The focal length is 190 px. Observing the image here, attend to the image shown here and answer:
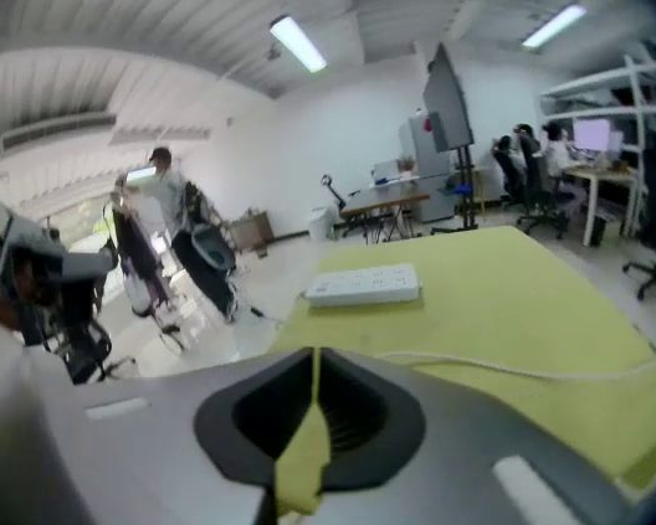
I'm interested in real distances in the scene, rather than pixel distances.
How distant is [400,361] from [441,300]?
0.456 feet

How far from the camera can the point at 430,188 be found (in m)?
2.343

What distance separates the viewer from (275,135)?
3044 millimetres

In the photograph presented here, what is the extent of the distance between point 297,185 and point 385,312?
3530 millimetres

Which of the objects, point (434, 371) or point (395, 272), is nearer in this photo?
point (434, 371)

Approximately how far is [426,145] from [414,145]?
17.1cm

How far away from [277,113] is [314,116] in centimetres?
74.6

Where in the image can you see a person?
(159,209)

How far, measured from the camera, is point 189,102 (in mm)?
1901

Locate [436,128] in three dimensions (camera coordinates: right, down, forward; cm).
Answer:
(115.3, -138.7, 155.5)

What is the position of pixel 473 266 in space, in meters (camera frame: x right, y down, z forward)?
(0.311, 0.010, 0.346)

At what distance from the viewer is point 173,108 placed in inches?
72.13

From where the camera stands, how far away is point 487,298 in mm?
262

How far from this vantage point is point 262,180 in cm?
351.9

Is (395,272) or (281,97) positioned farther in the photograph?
(281,97)

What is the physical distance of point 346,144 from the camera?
2847 millimetres

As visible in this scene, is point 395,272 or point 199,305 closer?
point 395,272

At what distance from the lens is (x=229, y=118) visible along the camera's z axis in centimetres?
299.0
